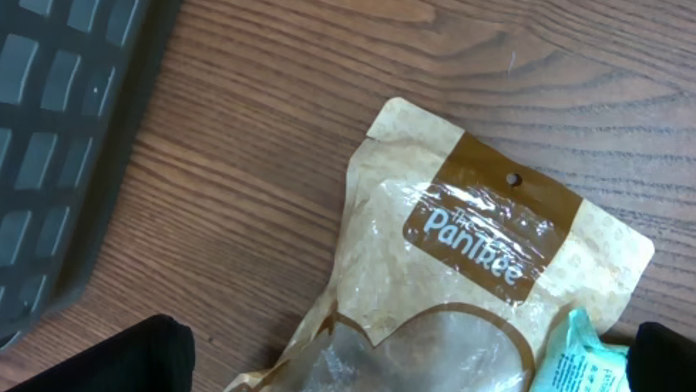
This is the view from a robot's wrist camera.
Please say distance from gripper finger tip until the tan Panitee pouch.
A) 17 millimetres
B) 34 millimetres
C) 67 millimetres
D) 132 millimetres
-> D) 132 millimetres
